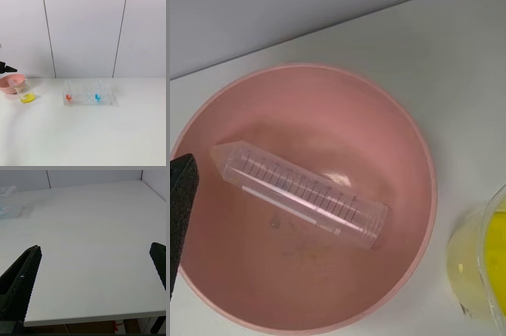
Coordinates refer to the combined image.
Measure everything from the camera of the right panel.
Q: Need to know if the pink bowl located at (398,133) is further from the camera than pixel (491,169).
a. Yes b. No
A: b
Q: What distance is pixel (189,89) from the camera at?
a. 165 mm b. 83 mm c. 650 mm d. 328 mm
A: d
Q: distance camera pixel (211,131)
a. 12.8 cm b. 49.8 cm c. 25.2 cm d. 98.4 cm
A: c
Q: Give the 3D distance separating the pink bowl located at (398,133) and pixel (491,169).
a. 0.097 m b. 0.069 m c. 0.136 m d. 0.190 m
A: a
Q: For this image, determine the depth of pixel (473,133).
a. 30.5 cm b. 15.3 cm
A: a
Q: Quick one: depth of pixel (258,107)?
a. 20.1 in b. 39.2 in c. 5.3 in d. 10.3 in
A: d
